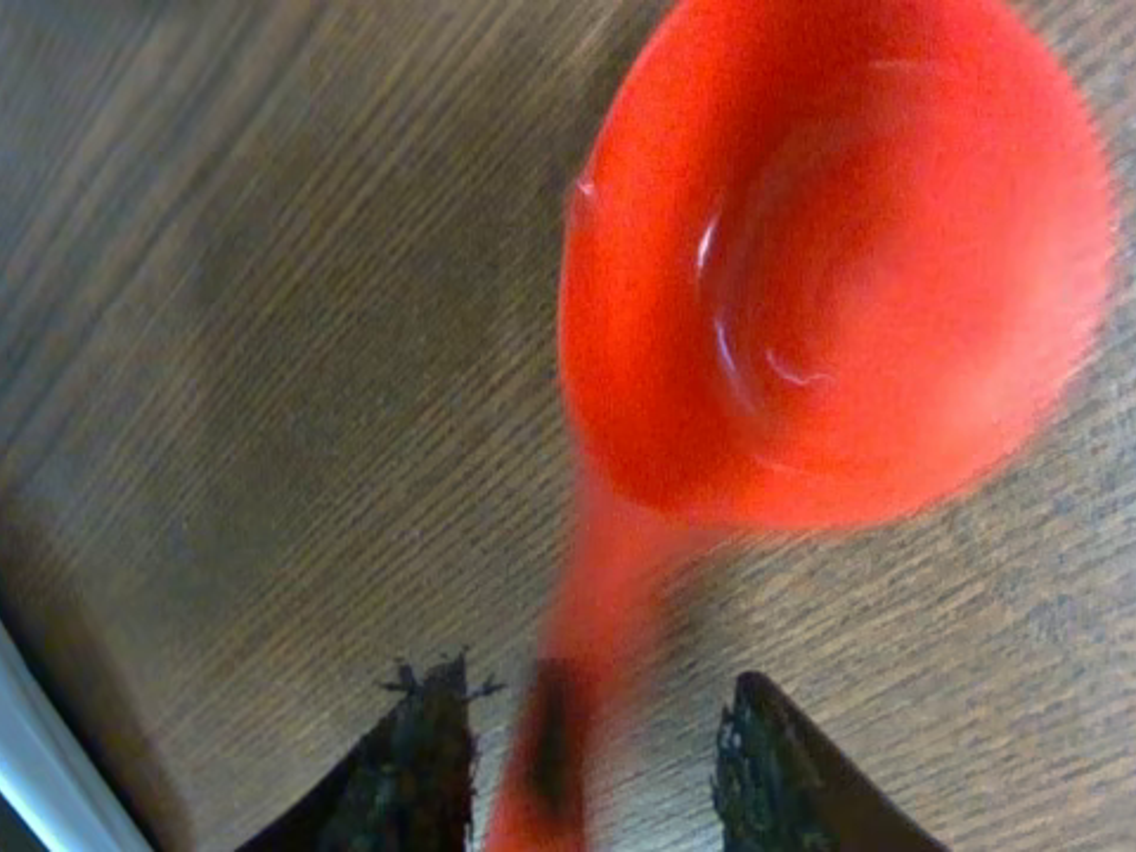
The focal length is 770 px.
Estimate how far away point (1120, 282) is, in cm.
9.1
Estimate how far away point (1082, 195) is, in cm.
9.0
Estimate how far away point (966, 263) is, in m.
0.093
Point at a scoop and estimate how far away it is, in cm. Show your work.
Location: (836, 273)
Edge pixels: (567, 402), (1006, 458)
Size in the image = √((1006 − 567)² + (458 − 402)²) = 443 px
Actual size ≈ 6.2 cm
Depth = focal length × actual size / size in the image = 770 × 6.2 / 443 = 10.8 cm
